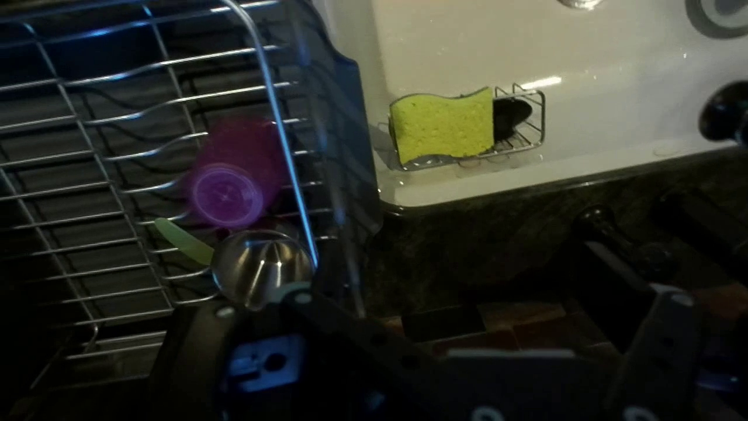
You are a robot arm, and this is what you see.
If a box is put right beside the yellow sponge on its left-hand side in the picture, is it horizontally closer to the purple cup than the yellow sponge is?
yes
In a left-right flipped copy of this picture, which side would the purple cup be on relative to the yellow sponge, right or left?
right
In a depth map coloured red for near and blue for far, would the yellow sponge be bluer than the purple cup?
yes
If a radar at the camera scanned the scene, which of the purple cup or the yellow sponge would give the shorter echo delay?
the purple cup
